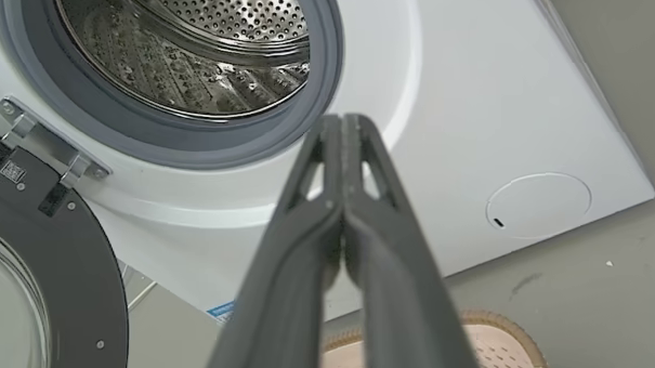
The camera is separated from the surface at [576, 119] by 519 mm.
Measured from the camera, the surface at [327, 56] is 505 mm away.
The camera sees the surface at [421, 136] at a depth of 548 mm.
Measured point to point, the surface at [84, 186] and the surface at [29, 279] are 131 mm apart.
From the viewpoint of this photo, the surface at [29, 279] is 564 mm away.
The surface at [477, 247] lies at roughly 676 mm from the camera.
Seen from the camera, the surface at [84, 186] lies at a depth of 655 mm.
